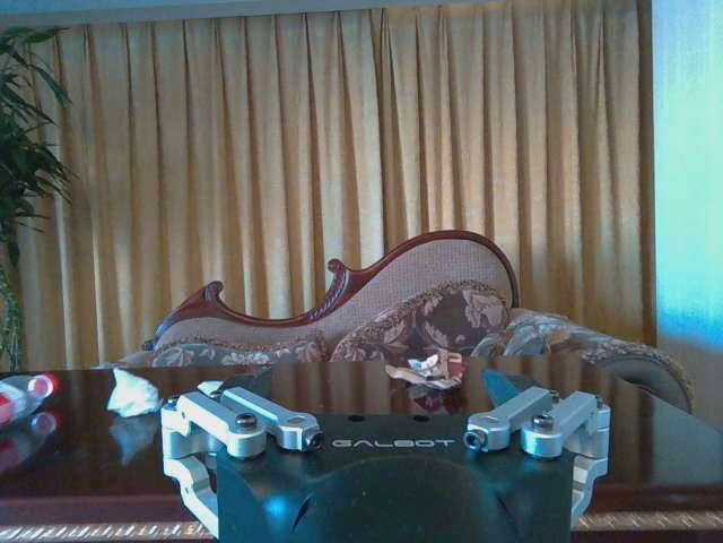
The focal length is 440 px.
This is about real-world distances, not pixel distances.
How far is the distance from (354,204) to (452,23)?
1.174 metres

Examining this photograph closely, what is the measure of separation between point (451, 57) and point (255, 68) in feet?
3.659

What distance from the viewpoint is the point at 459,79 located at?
2.518 metres

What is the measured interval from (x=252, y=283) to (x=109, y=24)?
1.684 metres

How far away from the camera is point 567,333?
54.98 inches

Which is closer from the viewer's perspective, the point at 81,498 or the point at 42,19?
the point at 81,498

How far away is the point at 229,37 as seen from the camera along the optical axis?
249.3 cm

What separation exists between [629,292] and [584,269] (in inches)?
11.48

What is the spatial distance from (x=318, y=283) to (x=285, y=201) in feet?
1.644

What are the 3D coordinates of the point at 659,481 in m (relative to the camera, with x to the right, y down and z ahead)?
(0.272, 0.187, 0.394)

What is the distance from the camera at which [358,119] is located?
2493mm

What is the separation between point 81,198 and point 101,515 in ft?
8.600

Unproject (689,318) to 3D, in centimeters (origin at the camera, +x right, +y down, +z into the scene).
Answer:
(144.5, 19.3, 190.4)

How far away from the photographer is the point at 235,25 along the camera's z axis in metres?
2.489

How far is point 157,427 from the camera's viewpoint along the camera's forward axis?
55.6cm

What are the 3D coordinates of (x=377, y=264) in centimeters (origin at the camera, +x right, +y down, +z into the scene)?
(9.5, -4.6, 204.2)

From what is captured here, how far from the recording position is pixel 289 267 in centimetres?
254.3

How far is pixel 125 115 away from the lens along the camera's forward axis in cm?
251.8

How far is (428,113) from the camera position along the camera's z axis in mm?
2528

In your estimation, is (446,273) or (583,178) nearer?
(446,273)

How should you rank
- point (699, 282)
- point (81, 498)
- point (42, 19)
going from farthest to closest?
point (42, 19) > point (699, 282) > point (81, 498)

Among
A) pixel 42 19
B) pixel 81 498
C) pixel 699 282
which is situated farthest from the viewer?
pixel 42 19
